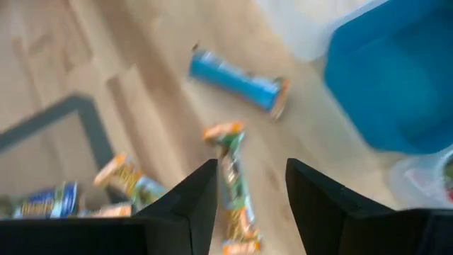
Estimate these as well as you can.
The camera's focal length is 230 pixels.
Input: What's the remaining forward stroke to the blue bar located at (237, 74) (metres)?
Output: around 0.156 m
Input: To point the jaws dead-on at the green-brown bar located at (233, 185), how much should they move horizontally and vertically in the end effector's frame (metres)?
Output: left by 0.008 m / down by 0.076 m
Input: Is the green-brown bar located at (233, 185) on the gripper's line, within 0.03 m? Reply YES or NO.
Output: NO
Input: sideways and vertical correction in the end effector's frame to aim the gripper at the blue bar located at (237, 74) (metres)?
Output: left by 0.004 m / up by 0.022 m
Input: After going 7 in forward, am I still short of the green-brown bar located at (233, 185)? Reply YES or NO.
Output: NO
